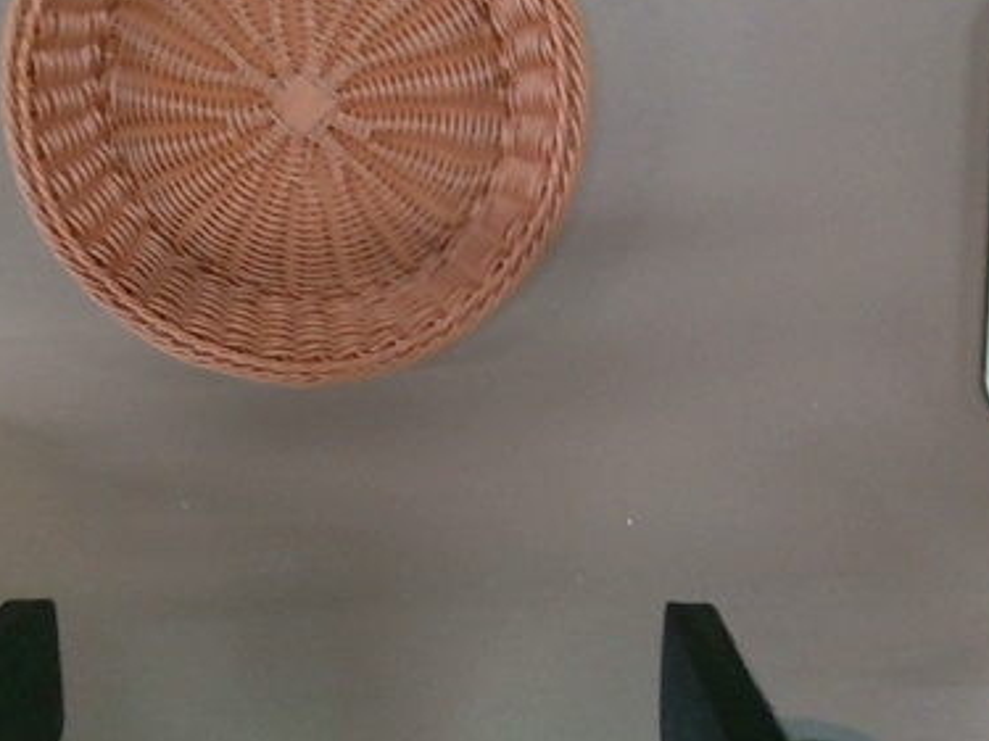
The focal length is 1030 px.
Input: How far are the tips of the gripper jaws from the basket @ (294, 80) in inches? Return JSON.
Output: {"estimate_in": 16.7}
